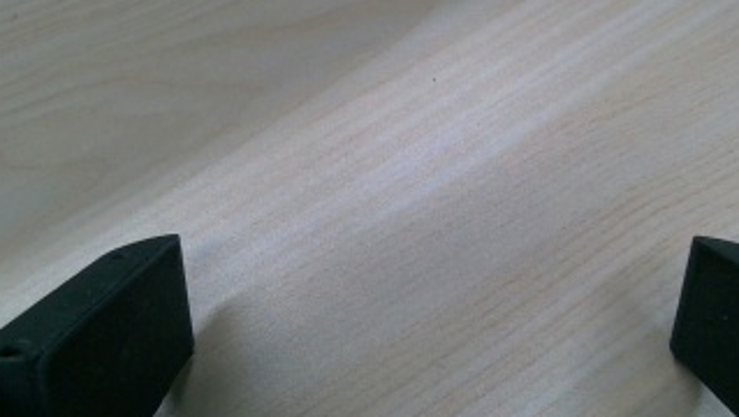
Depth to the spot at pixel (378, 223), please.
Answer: approximately 13.6 cm
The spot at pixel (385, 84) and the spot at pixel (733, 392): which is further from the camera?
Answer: the spot at pixel (385, 84)
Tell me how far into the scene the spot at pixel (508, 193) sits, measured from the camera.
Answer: approximately 13.9 cm
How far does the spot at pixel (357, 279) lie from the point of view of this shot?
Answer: approximately 12.9 cm
